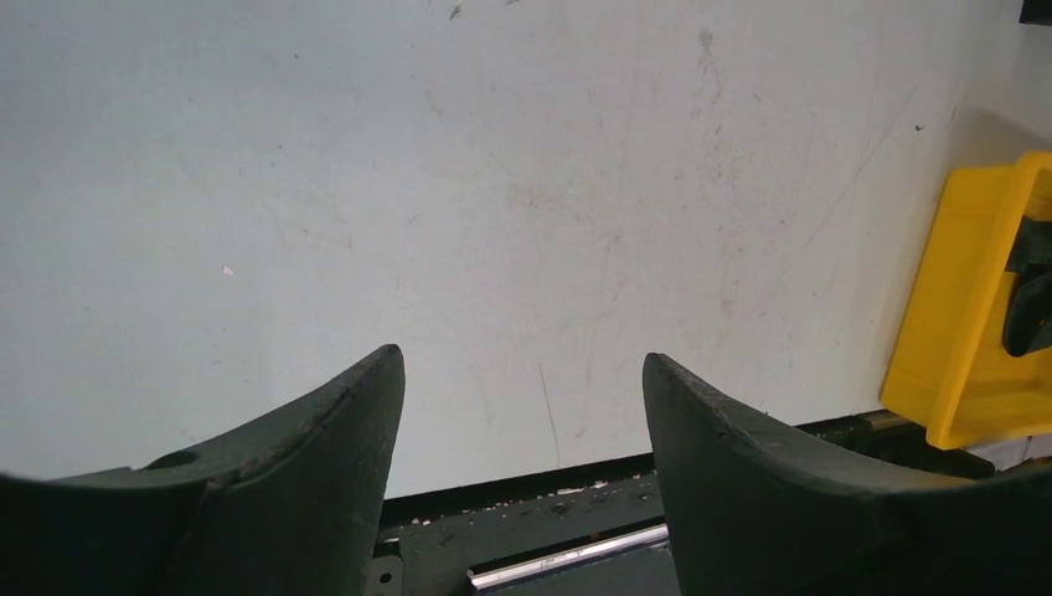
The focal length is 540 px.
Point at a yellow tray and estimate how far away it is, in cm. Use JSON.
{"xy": [962, 282], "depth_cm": 43.5}
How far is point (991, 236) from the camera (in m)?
0.411
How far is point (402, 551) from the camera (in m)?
0.299
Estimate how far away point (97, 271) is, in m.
0.205
